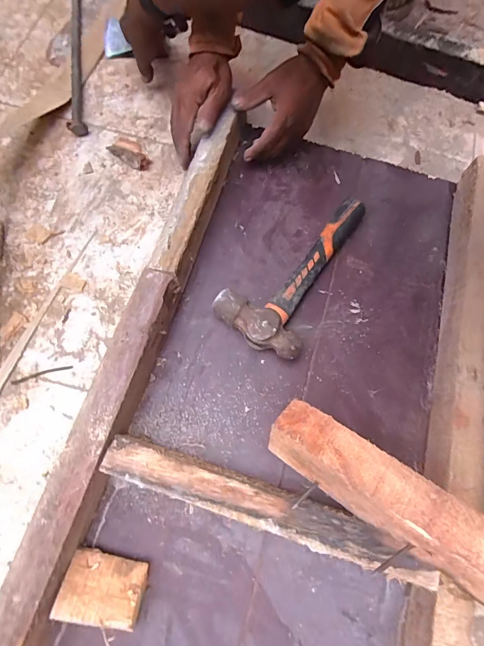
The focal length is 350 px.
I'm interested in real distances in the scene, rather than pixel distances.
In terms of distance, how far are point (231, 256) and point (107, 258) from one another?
0.176 m

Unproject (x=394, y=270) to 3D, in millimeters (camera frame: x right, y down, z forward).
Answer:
(214, -73, 480)

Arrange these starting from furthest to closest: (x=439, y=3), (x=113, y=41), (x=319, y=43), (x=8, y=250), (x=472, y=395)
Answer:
(x=439, y=3) > (x=113, y=41) > (x=8, y=250) > (x=319, y=43) > (x=472, y=395)

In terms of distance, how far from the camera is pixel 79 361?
0.449m

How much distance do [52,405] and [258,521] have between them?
285 mm

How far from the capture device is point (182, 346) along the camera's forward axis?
43.6 cm

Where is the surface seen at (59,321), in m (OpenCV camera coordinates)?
(-0.240, -0.002, 0.464)

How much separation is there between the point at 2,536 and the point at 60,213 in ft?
1.361

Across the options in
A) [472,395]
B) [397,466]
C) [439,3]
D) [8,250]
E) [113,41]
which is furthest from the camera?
[439,3]

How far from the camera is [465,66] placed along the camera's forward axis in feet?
1.849

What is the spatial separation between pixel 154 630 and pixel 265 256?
440 millimetres

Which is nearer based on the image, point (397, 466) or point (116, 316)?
point (397, 466)

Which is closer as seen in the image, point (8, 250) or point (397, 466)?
point (397, 466)

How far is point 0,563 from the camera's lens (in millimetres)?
374

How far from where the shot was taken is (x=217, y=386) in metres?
0.420

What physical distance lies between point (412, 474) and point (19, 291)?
0.505m

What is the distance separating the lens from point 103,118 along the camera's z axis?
1.883ft

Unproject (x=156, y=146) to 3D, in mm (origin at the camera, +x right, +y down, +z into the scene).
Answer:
(-133, -274, 556)

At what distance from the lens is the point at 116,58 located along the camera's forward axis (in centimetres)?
60.6

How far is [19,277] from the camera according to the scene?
482 millimetres

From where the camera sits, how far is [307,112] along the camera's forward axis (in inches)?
18.69

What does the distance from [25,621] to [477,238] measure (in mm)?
624

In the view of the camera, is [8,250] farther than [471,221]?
Yes
